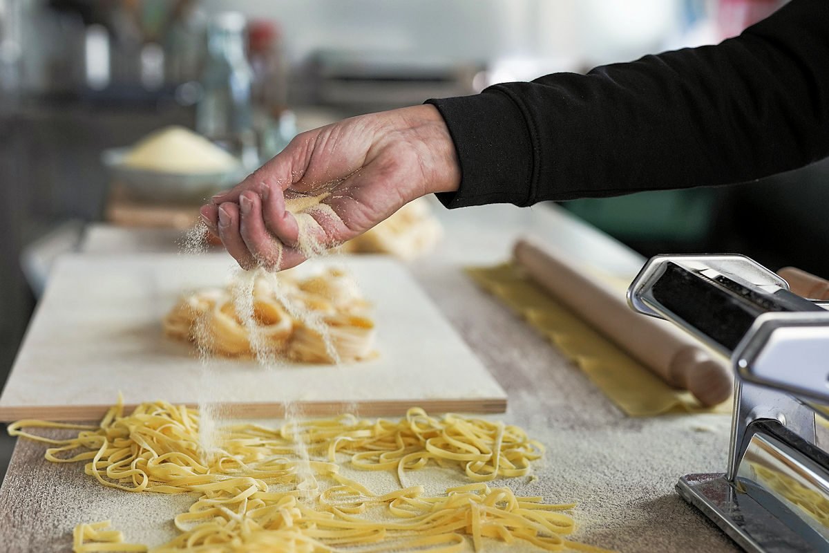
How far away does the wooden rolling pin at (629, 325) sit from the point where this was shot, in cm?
The wooden rolling pin at (629, 325) sits about 141.6 cm away.
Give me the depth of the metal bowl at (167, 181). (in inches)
Roughly 72.9 in.
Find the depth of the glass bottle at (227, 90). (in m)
Looks like 2.188 m.
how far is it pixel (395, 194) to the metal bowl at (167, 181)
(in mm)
Straight line: 765 mm.
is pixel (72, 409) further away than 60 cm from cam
Yes
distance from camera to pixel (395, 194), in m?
Looks like 1.161 m.
